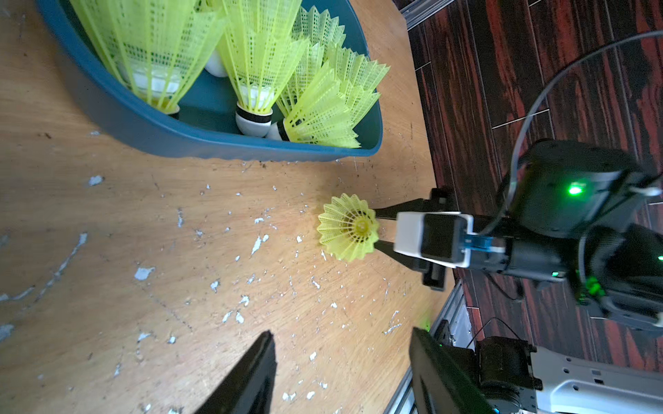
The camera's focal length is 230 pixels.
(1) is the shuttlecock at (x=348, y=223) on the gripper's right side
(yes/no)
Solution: yes
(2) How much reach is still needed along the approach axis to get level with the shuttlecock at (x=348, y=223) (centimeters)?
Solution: 16 centimeters from the fingertips.
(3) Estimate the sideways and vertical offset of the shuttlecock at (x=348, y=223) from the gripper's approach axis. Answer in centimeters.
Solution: You'd move 1 centimeter right and 4 centimeters down.
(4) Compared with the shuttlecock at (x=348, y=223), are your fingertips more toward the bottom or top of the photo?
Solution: The fingertips are closer to the bottom edge than the shuttlecock at (x=348, y=223).
